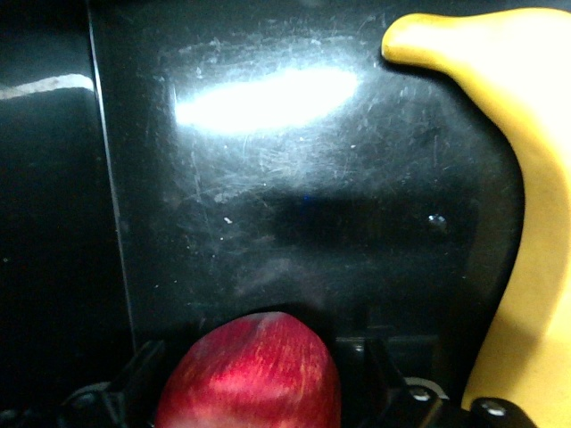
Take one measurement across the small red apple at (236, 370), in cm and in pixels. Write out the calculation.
Real size ≈ 6.1 cm
Opposite edges: (175, 370), (335, 370)
Size in the image = 335 - 175 = 160 px
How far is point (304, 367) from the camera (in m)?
0.12
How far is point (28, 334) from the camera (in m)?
0.12
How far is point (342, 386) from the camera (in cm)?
17.1
